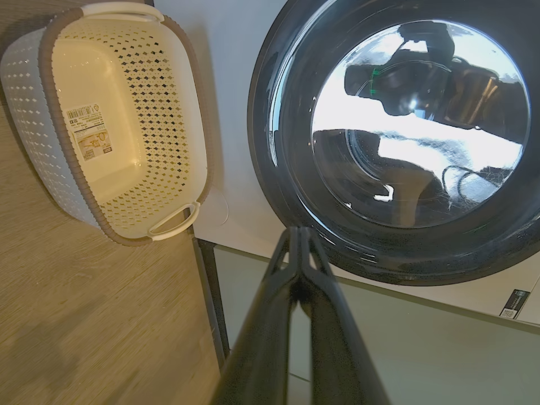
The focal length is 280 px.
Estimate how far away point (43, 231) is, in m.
0.397
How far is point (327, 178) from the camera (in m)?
0.499
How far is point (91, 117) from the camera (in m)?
0.432
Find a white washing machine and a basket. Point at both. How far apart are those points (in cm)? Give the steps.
White washing machine: pixel (421, 116), depth ≈ 41.3 cm
Basket: pixel (100, 79), depth ≈ 43.7 cm
Difference across the image ≈ 51.1 cm
Depth difference = 43.7 - 41.3 = 2.4 cm
Total distance = sqrt(difference across the image^2 + depth difference^2) = sqrt(51.1^2 + 2.4^2) = 51.2 cm
